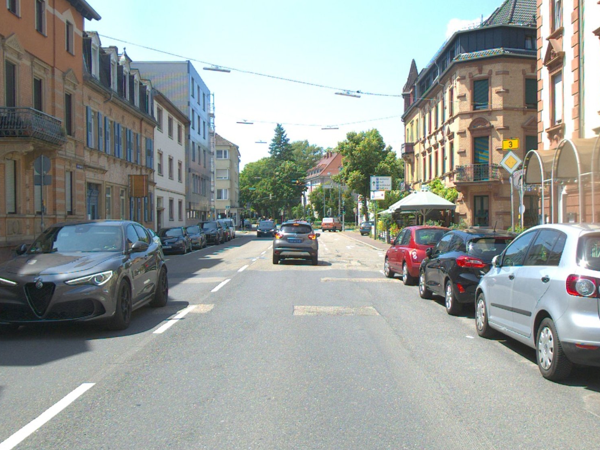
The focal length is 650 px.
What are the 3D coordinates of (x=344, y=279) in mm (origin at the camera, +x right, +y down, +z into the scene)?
(1238, 1445, 18053)

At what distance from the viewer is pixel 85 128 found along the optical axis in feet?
101

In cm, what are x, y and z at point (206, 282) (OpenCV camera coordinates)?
(-247, 145, 1730)

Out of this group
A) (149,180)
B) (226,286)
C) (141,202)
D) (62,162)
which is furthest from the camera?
(141,202)

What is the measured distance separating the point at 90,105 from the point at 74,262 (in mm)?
23231

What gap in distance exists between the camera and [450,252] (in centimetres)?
1200

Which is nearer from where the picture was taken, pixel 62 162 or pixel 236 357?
pixel 236 357

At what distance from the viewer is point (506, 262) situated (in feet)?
28.2

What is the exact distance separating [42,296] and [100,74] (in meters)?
25.2

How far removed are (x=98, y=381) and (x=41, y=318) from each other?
3772mm

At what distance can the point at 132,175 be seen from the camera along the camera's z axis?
39293 mm

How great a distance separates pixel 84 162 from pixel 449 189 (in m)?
23.8

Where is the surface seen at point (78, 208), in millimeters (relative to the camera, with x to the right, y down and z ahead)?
(-9946, -704, 29629)

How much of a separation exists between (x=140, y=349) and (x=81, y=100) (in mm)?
24586

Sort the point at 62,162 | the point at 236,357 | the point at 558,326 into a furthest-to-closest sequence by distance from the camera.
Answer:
the point at 62,162 > the point at 236,357 > the point at 558,326

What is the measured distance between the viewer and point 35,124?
72.3ft

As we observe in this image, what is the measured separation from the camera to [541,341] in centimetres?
700

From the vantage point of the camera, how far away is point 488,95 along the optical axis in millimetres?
39470

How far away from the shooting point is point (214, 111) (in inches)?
2861

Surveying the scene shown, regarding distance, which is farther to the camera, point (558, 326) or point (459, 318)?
point (459, 318)

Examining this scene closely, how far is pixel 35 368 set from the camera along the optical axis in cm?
723

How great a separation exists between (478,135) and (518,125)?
2.41 m

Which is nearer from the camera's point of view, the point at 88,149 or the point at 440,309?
the point at 440,309
